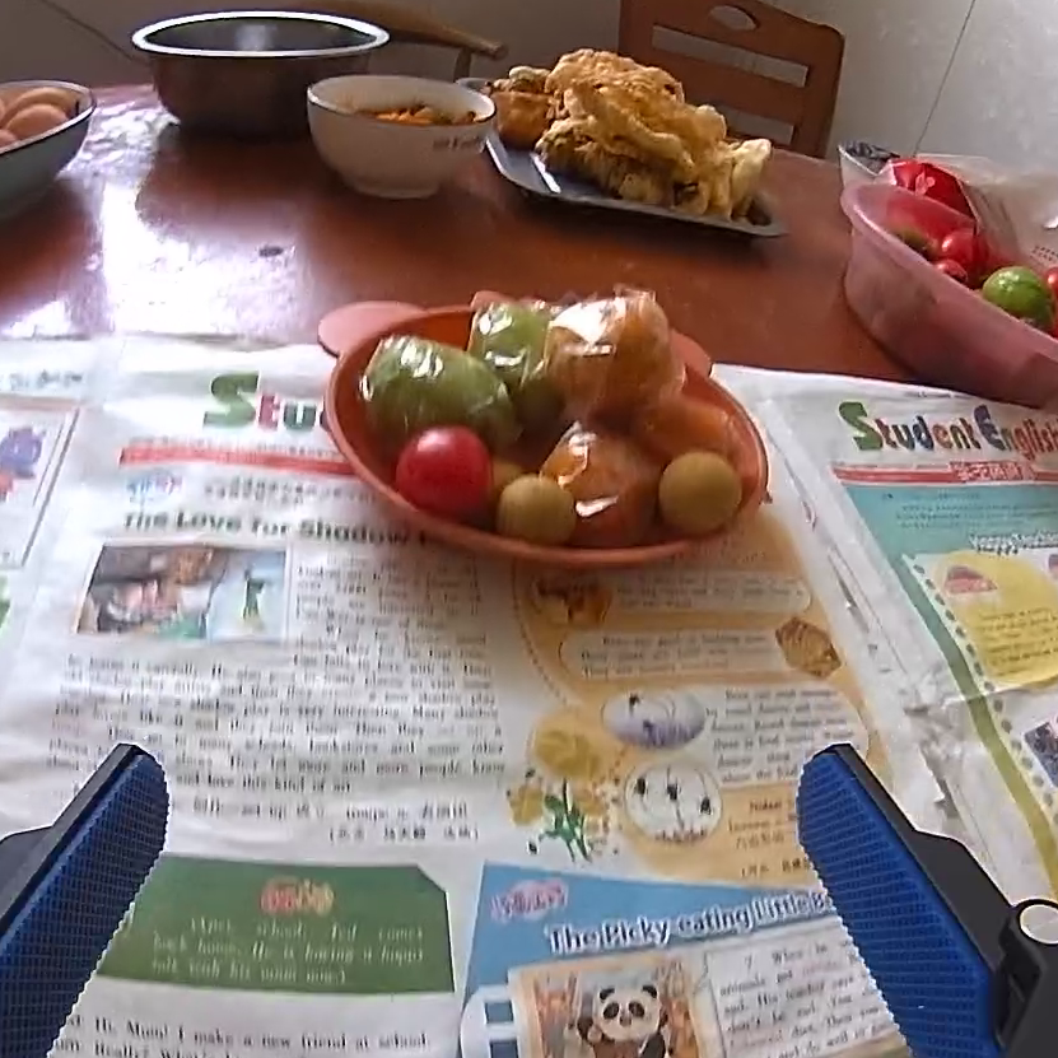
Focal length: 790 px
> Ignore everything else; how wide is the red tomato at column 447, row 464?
0.027 m.
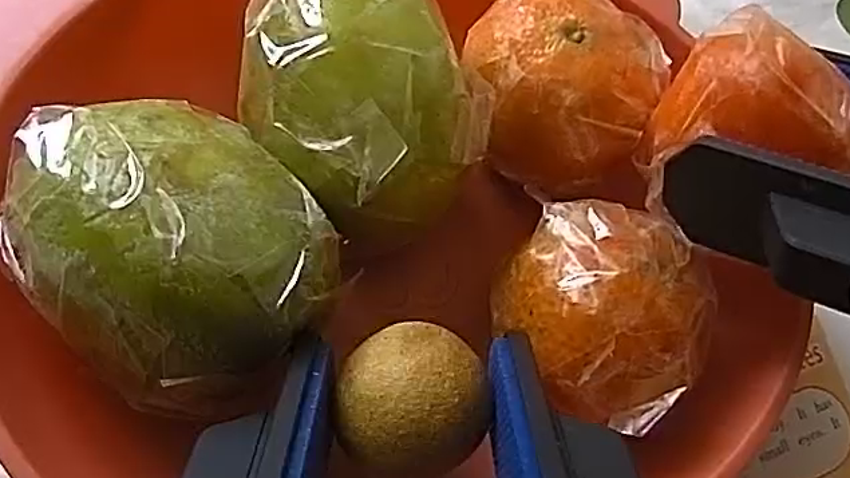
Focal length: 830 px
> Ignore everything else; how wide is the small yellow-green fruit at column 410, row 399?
0.022 m.
